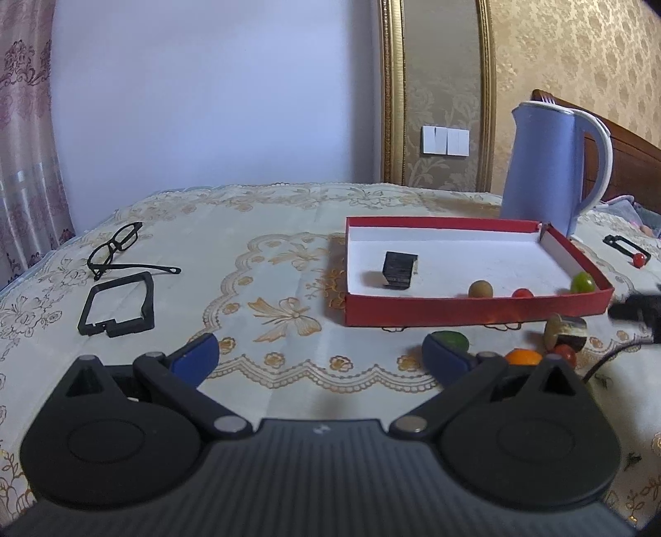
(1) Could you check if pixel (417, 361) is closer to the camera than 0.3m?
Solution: yes
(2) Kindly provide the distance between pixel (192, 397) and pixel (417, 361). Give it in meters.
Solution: roughly 0.199m
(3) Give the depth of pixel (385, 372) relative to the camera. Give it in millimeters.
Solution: roughly 219mm
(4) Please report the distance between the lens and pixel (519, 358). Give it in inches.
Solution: roughly 6.9in
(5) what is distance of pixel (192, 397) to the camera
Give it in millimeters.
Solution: roughly 68mm
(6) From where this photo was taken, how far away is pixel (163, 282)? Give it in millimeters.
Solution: roughly 340mm
